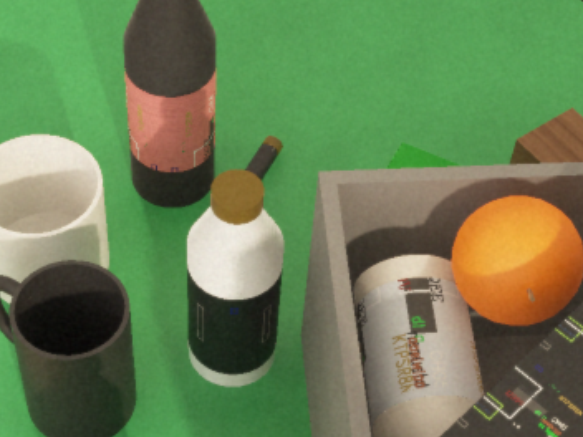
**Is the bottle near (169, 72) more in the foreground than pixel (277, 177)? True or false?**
True

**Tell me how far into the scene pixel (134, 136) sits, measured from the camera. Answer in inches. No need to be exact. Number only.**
37

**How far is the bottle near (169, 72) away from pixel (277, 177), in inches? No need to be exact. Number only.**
6

